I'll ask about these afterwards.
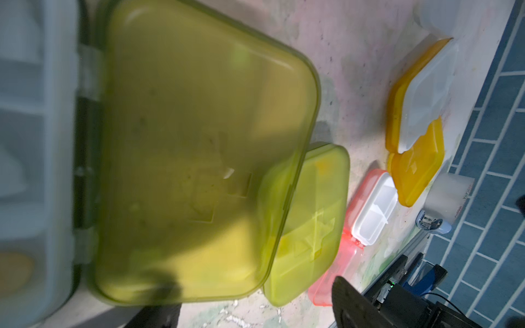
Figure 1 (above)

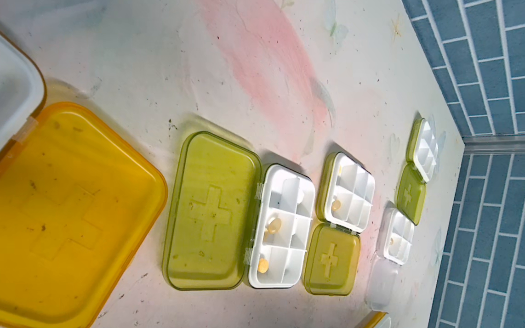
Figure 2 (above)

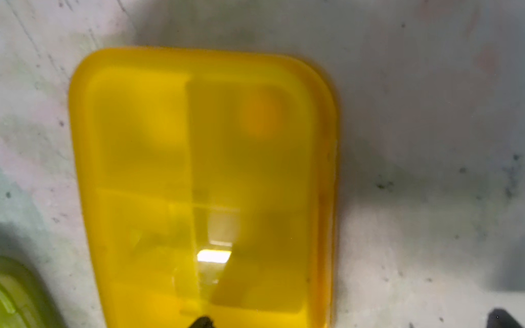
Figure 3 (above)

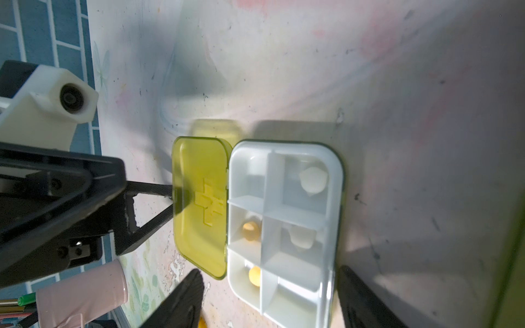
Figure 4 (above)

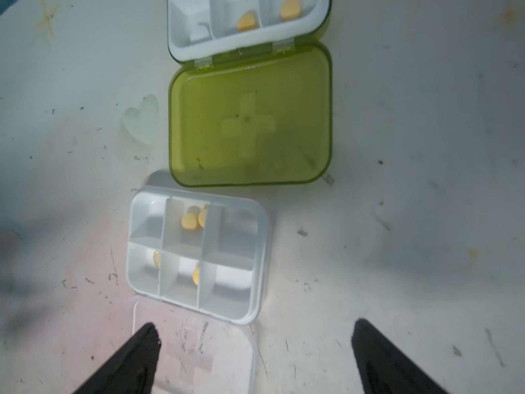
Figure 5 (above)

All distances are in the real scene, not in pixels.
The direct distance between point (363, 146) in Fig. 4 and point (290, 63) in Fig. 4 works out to 0.057 m.
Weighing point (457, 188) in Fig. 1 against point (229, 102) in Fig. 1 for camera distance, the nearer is point (229, 102) in Fig. 1.
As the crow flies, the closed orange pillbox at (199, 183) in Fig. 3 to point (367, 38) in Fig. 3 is 0.058 m.
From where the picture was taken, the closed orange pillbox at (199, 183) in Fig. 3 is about 0.099 m away.
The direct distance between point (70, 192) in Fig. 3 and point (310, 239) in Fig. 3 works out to 0.093 m.
